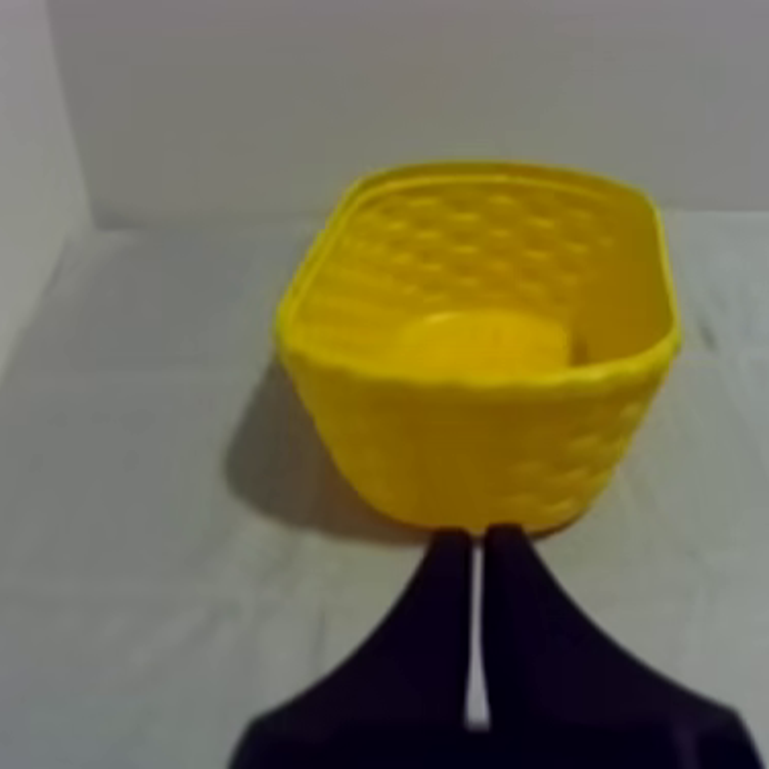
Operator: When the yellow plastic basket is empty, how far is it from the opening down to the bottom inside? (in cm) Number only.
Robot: 11.2
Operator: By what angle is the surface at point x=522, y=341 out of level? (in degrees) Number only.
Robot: 3
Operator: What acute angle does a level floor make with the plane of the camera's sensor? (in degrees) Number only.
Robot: 51
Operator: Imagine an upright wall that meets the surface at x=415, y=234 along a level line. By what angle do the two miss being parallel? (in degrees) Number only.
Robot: 7
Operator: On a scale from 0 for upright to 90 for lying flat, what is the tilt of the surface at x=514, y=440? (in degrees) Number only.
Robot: 6
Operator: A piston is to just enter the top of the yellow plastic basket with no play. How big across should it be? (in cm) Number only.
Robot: 23.2
